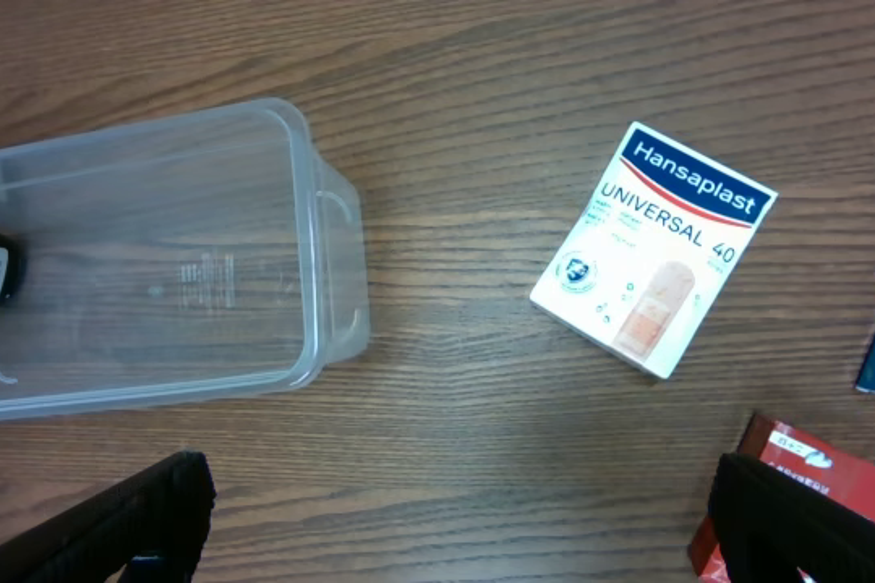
Could you say whether the red box seen at (x=845, y=478) or the container seen at (x=179, y=217) is closer to the end effector tips? Answer: the red box
